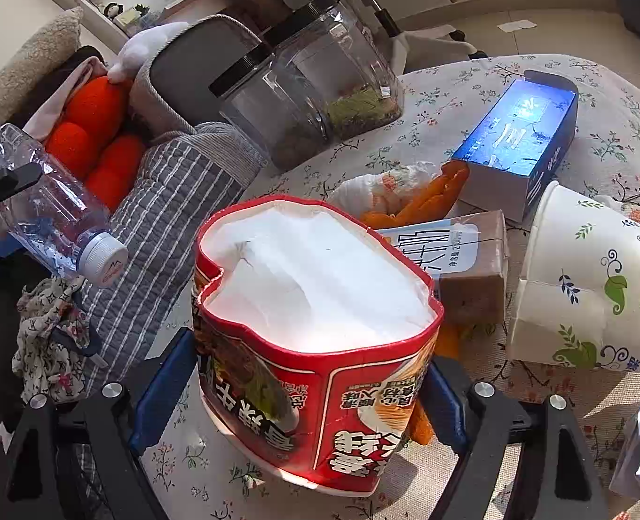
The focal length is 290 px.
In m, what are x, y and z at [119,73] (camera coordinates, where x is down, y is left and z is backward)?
(-0.308, 0.323, -0.315)

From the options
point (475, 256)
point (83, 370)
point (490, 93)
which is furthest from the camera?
point (83, 370)

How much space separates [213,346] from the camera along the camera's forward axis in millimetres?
82

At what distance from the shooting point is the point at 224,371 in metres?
0.082

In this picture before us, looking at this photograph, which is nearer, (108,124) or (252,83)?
(252,83)

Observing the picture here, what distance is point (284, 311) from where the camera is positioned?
0.242ft

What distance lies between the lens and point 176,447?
0.677 ft

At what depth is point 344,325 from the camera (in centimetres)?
7.1

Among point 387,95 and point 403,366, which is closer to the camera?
point 403,366

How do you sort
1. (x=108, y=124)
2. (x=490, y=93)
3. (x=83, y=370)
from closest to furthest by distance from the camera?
(x=490, y=93) < (x=83, y=370) < (x=108, y=124)

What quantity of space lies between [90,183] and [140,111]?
0.149 m

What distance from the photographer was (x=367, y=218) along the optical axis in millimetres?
190

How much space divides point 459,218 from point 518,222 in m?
0.053

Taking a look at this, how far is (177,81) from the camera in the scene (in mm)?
329

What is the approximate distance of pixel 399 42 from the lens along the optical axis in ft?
2.514

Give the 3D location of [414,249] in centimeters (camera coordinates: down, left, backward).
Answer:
(-0.5, -4.8, -14.1)

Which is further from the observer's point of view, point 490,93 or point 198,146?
point 198,146

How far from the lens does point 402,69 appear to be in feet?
2.571

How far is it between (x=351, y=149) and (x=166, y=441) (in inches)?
14.29

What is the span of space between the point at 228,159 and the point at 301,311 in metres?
0.368

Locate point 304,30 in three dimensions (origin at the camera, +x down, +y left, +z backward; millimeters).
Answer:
(-227, 10, -221)

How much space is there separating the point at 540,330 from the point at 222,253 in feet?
0.386

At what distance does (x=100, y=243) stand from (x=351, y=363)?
5.48 inches
